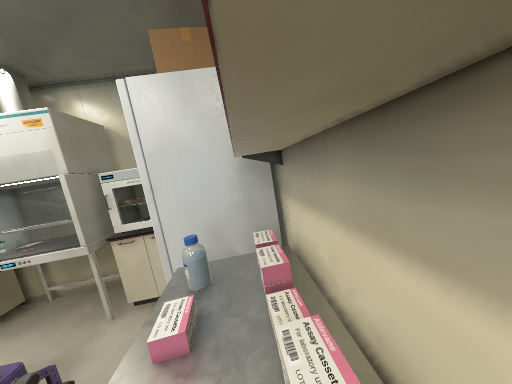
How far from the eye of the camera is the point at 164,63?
1039 millimetres

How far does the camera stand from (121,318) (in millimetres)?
1905

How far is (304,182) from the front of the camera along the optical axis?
67.8 centimetres

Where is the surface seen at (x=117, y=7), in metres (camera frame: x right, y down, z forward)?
(-1.063, -1.416, 1.389)

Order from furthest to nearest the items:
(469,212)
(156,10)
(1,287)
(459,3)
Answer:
(1,287), (156,10), (469,212), (459,3)

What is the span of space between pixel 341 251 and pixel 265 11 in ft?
1.74

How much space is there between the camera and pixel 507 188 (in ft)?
0.54

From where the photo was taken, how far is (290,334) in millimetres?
360

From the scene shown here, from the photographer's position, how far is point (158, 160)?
1.01 meters

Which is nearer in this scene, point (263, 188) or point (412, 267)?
point (412, 267)

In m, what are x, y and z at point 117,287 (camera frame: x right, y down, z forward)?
(-1.928, 1.329, 2.518)

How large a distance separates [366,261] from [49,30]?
266.7cm

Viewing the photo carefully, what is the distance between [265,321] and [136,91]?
1.21 m

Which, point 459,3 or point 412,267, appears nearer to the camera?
point 459,3

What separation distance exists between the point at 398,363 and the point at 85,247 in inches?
93.49

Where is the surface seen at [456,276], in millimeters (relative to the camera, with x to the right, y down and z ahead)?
(245, 103, 221)

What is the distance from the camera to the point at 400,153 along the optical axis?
0.27 m

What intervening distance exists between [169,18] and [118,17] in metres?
0.39

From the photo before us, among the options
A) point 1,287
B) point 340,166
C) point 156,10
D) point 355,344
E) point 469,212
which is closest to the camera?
point 469,212

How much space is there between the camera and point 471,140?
18.5 centimetres

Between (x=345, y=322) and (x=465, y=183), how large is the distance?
53.3 centimetres

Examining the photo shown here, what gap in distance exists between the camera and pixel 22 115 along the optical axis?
5.215 ft

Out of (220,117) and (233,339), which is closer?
(233,339)
